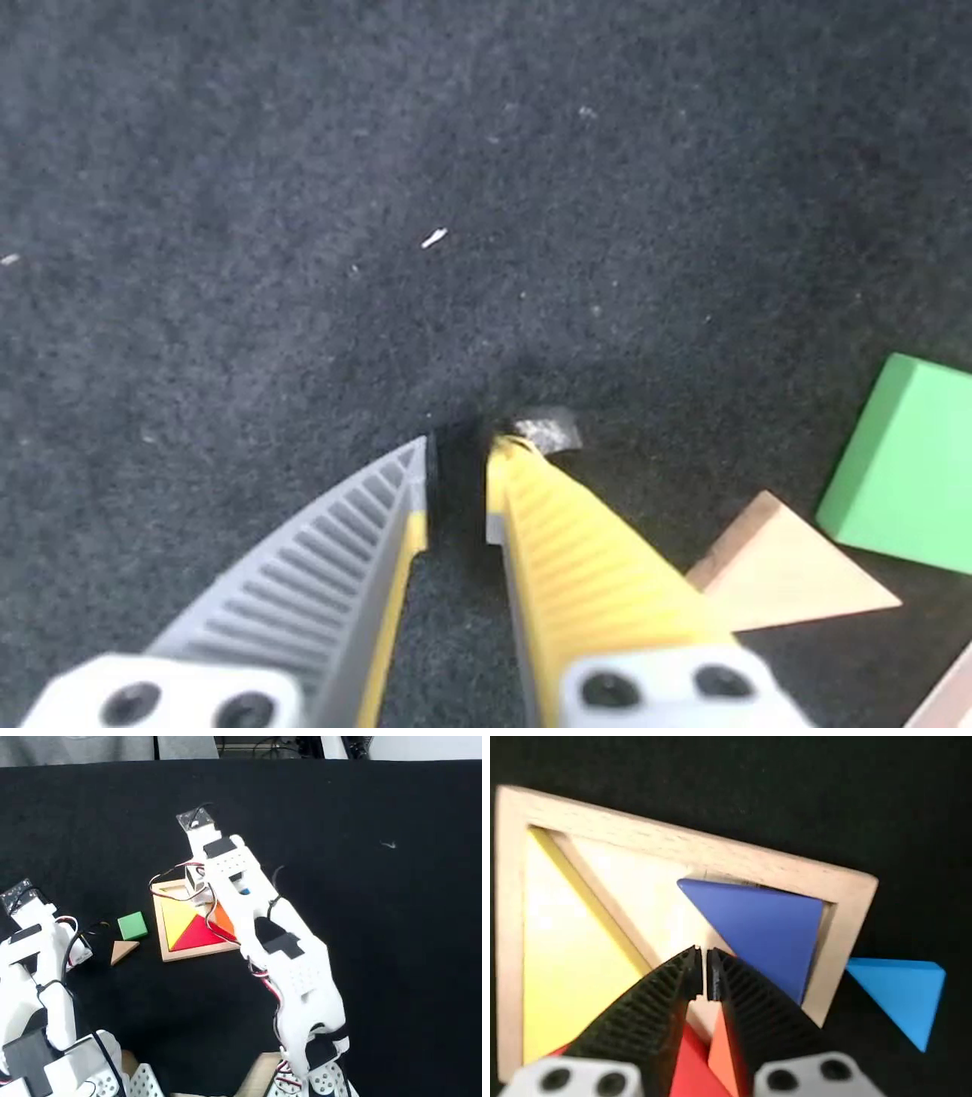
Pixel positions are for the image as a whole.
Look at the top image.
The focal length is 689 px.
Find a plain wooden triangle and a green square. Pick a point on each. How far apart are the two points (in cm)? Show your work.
Plain wooden triangle: pixel (782, 569), depth: about 12.8 cm
Green square: pixel (905, 463), depth: about 12.2 cm
Difference in the image plane: about 2.8 cm
Depth difference = 12.8 - 12.2 = 0.6 cm
Straight-line distance = sqrt(difference in the image plane^2 + depth difference^2) = sqrt(2.8^2 + 0.6^2) = 2.9 cm
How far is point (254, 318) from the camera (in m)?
0.12
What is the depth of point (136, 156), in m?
0.11
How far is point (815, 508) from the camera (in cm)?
13.2
